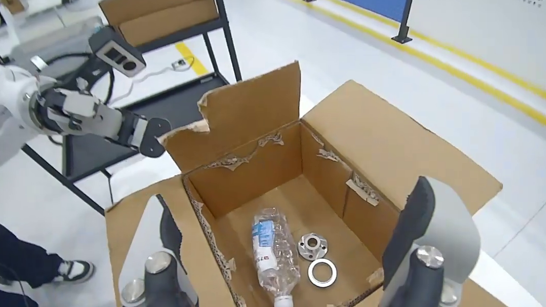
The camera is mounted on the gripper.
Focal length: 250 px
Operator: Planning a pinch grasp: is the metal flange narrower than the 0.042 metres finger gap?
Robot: nope
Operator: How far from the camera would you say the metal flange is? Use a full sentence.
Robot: The distance from the camera to the metal flange is 0.460 metres.
